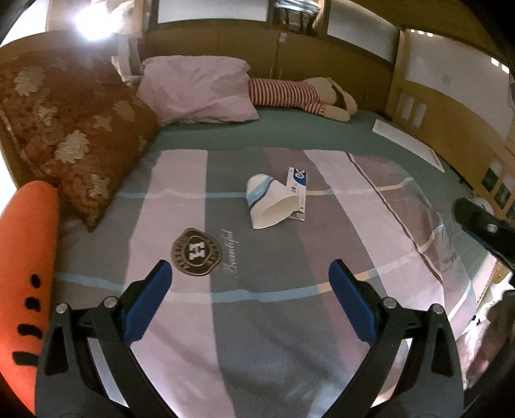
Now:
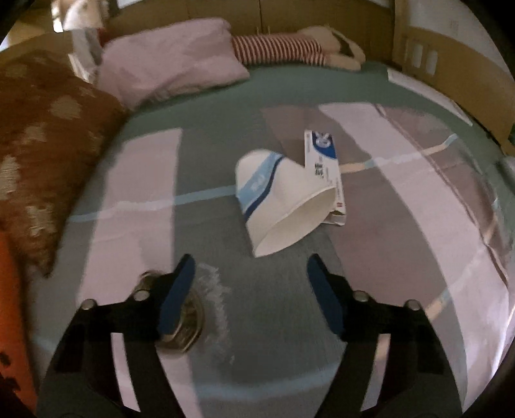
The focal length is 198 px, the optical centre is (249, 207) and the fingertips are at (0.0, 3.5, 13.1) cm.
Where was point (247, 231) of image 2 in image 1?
[250, 215]
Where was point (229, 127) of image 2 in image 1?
[241, 156]
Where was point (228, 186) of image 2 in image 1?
[241, 192]
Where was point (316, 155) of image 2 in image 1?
[294, 182]
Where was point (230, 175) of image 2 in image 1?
[243, 186]
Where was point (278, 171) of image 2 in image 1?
[270, 186]
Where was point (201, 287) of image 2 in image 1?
[222, 239]
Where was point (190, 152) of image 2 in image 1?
[215, 168]
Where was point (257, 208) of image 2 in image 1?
[256, 204]
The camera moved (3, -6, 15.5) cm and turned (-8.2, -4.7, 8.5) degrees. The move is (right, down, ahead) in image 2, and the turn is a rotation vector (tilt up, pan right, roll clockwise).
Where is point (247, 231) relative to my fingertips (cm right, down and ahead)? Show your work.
Same point in image 1: (250, 215)
Lens distortion: small
With the camera's turn undone = (250, 215) rotated by (8.2, 4.7, -8.5) degrees = (265, 185)
Parallax in y = 185 − 231 = -46 px
Pixels from centre = 185 − 207 = -22 px
Depth = (focal length × move down − pixels from centre × move ahead) / parallax = (198 × (-6) − (-22) × 15.5) / (-46) = (-1188 − (-341)) / (-46) = -847 / (-46) = 18.4 cm
Right of the camera = (x − centre x) × depth / focal length = (247 − 249) × 18.4 / 198 = -0.2 cm
Down from the camera = (y − centre y) × depth / focal length = (231 − 207) × 18.4 / 198 = 2.2 cm
Offset = (right, down, depth) − fingertips = (-0.2, 2.2, 18.4) − (0.0, 3.5, 13.1) = (-0.2, -1.3, 5.3) cm
Between the fingers? no
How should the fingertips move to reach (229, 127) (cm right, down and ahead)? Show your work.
Same point in image 1: (241, 156)
Lens distortion: too large to triangulate
Depth ≈ 32.1 cm
Right of the camera ≈ -3.5 cm
Down from the camera ≈ -13.8 cm
Offset = (right, down, depth) − fingertips = (-3.5, -13.8, 32.1) − (0.0, 3.5, 13.1) = (-3.5, -17.3, 19.0) cm
Between the fingers? no
